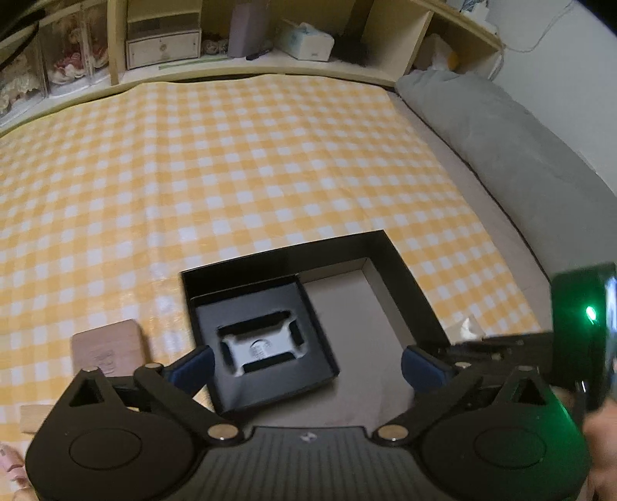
Which one is farther, camera-wise: pixel [246, 201] or pixel [541, 348]? Reply in plain English.
Answer: From the camera's viewpoint, the farther of pixel [246, 201] and pixel [541, 348] is pixel [246, 201].
Which one is farther, camera-wise: pixel [258, 193] or pixel [477, 471]? Reply in plain English.
Answer: From the camera's viewpoint, the farther of pixel [258, 193] and pixel [477, 471] is pixel [258, 193].
Which one is farther, camera-wise: pixel [311, 409] or pixel [469, 145]? Reply in plain English.
Answer: From the camera's viewpoint, the farther of pixel [311, 409] and pixel [469, 145] is pixel [469, 145].
How far from the camera would you say pixel [204, 89] is, in centimetres? Reply in plain English.
Answer: From the viewpoint of this photo, pixel [204, 89] is 43.1 centimetres away.
